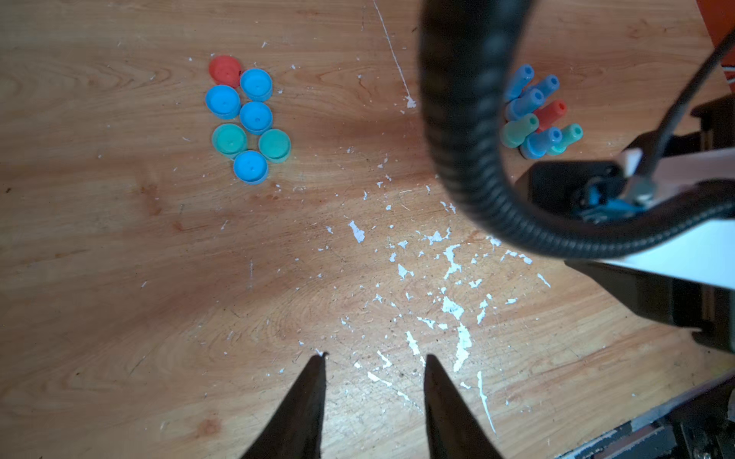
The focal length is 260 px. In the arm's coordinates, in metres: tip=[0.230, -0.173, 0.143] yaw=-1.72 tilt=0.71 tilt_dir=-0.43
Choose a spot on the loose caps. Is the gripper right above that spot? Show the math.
Loose caps: pixel (256, 117)
Where the gripper would land: (336, 318)
Error right in the picture ≈ -0.076 m
Error up in the picture ≈ 0.160 m
Picture right, in the arm's axes = (cos(yaw), sin(yaw)) = (cos(-1.72), sin(-1.72)) = (-0.149, -0.989)
Picture up, in the arm's axes = (-sin(yaw), cos(yaw)) = (0.989, -0.149)
Move = error right · picture right + error up · picture up = -0.076 · (-0.149, -0.989) + 0.160 · (0.989, -0.149) = (0.170, 0.051) m
Target = tip + move = (0.230, -0.173) + (0.170, 0.051) = (0.400, -0.122) m
Distance to move = √(0.170² + 0.051²) = 0.177 m
Lined up (within 0.02 m)? 0.177 ≥ 0.02, so no
